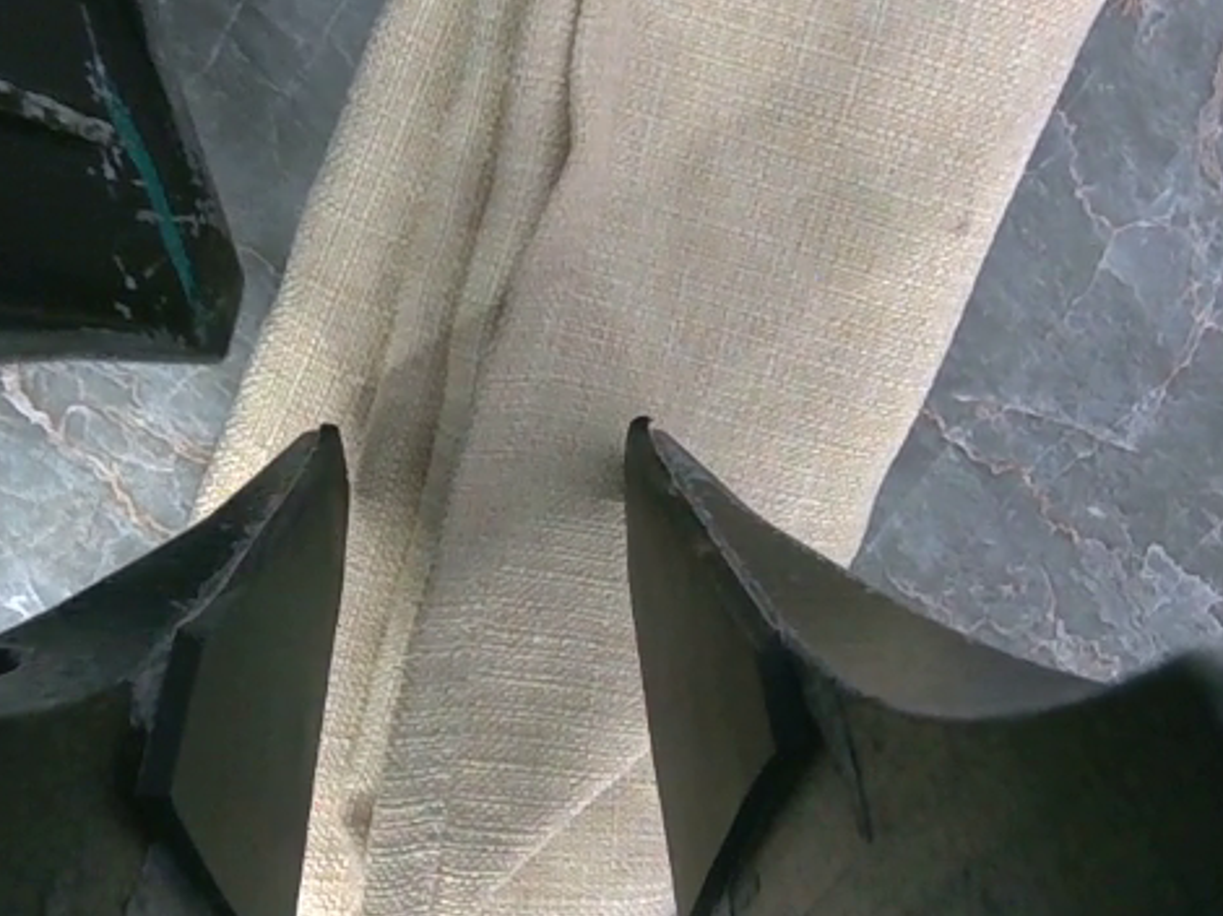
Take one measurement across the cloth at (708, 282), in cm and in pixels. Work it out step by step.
Real size ~ 9.1 cm
Opposite edges: (350, 105), (924, 389)
Size in the image = sqrt((924 - 350)**2 + (389 - 105)**2) = 640 px
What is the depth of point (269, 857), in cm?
9.5
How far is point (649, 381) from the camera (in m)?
0.153
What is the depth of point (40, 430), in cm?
16.8
